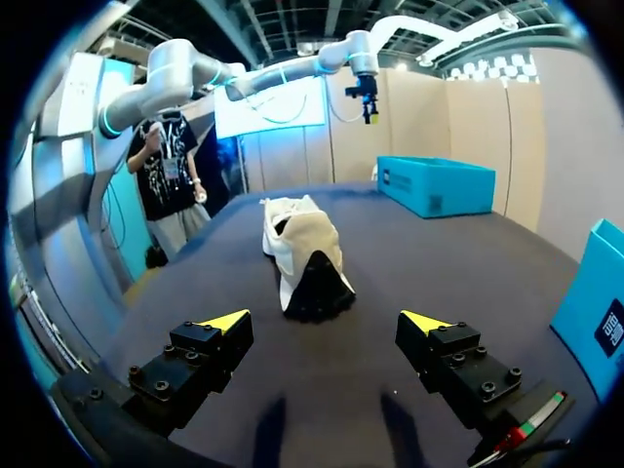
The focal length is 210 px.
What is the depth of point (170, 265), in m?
0.36
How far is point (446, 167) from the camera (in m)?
0.44
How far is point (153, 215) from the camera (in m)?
0.86
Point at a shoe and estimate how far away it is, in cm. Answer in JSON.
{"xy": [299, 231], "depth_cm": 20.6}
